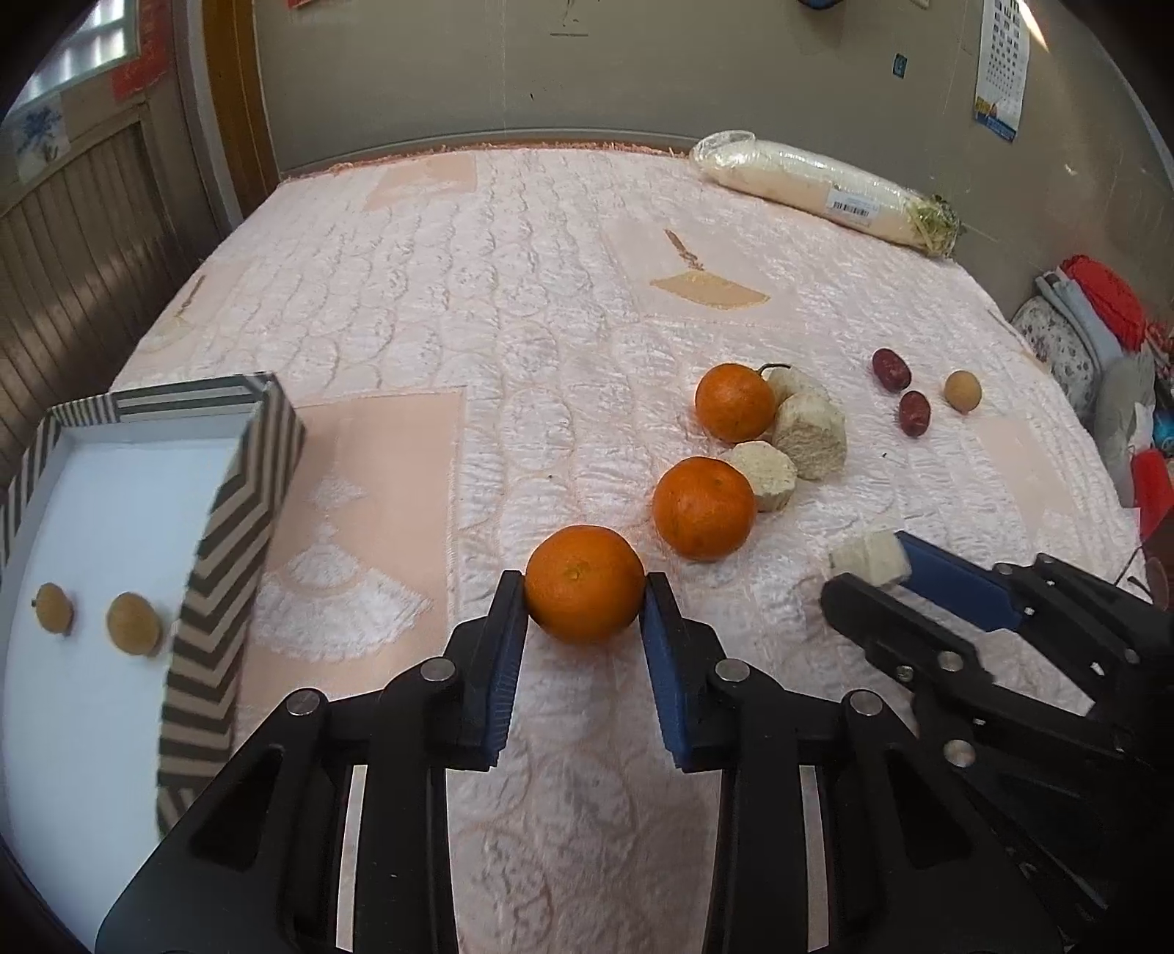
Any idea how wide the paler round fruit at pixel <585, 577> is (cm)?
3.1cm

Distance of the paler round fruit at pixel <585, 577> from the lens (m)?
0.107m

